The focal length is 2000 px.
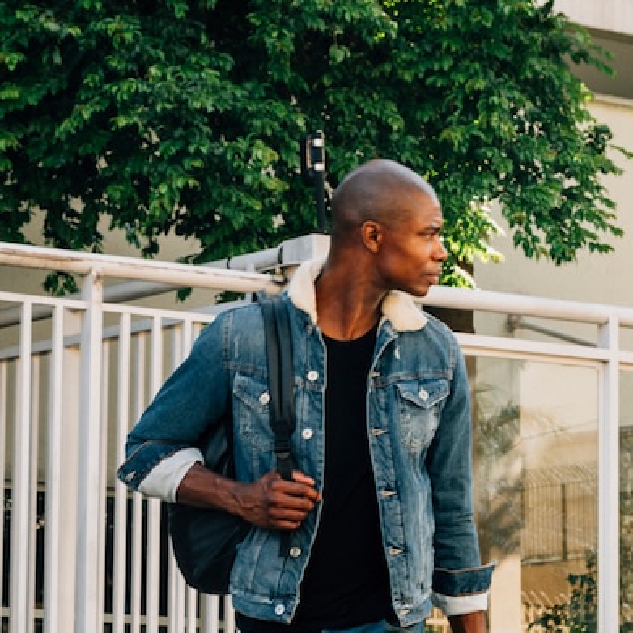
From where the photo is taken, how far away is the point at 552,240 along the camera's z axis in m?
15.6

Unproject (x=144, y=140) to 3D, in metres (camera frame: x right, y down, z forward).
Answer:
(-1.25, -1.28, 14.63)

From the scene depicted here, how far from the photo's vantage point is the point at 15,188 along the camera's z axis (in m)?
15.1

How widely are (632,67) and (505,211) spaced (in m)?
8.00

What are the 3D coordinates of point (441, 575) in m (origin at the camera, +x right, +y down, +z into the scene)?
(0.25, 0.52, 4.00)

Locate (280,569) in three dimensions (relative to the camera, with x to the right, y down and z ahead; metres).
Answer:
(-0.07, 0.47, 3.74)

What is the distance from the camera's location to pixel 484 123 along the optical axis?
15165 mm

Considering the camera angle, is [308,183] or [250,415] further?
[308,183]

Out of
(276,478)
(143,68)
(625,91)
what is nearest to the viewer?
(276,478)

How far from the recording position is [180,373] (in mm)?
3901

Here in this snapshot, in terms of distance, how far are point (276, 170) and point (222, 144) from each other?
925 millimetres

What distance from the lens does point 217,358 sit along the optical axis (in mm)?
3878

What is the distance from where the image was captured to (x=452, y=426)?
3999 millimetres

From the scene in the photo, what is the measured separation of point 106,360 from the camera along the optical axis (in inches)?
237

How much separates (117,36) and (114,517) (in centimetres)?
840

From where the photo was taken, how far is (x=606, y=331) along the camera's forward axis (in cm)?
682

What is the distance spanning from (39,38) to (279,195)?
202 cm

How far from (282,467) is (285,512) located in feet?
0.34

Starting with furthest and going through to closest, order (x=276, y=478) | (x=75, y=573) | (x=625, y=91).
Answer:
(x=625, y=91) → (x=75, y=573) → (x=276, y=478)

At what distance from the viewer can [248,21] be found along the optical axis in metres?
15.2

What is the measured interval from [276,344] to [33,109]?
11.3 m

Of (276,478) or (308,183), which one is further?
(308,183)

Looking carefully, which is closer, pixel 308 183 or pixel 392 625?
pixel 392 625
